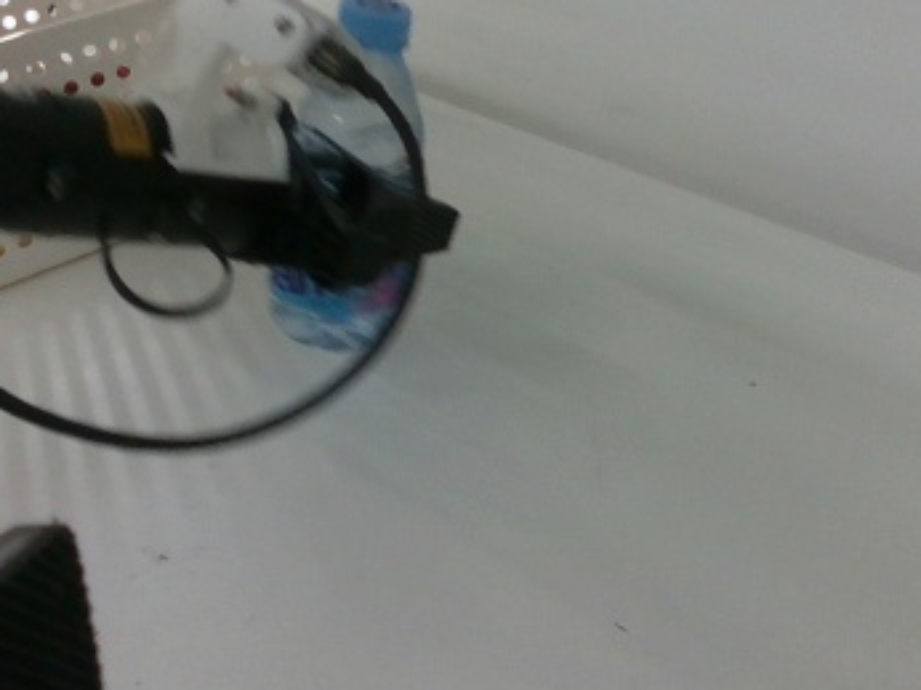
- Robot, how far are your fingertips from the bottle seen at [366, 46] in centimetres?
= 41.0
